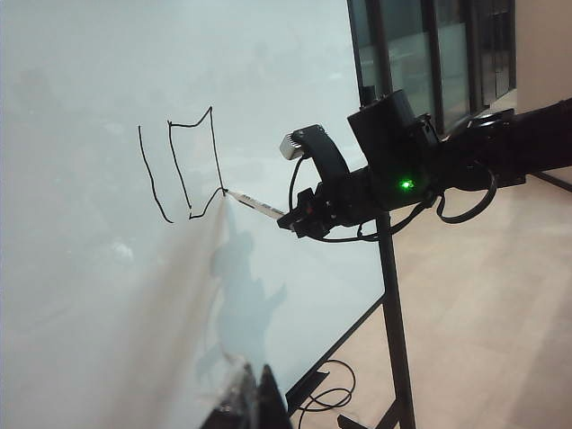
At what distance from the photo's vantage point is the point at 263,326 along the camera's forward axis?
68.6 cm

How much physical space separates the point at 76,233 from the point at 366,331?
5.524 ft

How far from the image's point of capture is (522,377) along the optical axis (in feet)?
4.869

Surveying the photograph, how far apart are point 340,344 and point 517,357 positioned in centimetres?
110.0

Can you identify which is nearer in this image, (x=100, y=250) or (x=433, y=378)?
(x=100, y=250)

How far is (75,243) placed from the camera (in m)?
0.460

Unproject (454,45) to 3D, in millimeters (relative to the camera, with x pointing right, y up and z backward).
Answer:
(1820, 1826, -4397)

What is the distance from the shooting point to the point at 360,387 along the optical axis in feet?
5.323

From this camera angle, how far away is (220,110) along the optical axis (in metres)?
0.581

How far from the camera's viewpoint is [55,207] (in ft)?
1.448

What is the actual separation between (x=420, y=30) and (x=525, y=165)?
4.103 meters

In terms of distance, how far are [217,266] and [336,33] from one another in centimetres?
47.4

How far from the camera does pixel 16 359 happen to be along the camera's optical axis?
428 millimetres

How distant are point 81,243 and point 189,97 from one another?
0.743 ft

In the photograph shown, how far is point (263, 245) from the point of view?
2.195 ft

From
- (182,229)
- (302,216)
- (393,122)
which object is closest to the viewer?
(393,122)

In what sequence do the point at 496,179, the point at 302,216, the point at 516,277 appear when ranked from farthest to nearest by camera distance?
the point at 516,277
the point at 302,216
the point at 496,179

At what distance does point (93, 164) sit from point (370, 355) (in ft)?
5.200

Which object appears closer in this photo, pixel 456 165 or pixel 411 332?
pixel 456 165

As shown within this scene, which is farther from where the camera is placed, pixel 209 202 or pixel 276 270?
pixel 276 270

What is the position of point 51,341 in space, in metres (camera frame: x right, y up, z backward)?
(-0.255, -0.138, -0.452)

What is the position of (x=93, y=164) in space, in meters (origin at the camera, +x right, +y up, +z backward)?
(-0.216, 0.056, -0.464)

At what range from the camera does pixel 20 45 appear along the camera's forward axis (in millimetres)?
402
